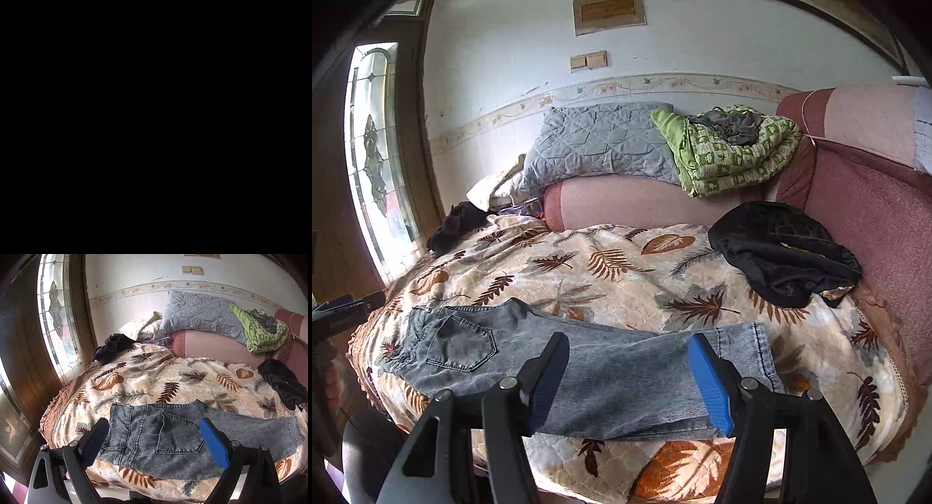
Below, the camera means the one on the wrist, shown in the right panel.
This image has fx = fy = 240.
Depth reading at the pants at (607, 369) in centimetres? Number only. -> 28.9
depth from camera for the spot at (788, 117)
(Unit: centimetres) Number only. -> 59.9
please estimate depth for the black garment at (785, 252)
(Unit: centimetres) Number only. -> 45.2
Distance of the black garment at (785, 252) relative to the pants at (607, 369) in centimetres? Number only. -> 45.1
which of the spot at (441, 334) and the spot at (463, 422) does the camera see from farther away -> spot at (441, 334)
